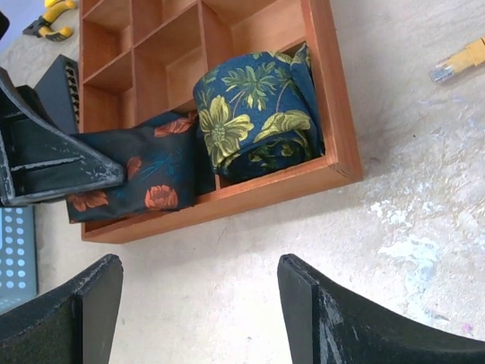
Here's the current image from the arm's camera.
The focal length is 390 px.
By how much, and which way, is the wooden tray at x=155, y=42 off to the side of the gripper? left 43 mm
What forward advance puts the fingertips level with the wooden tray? 275 mm
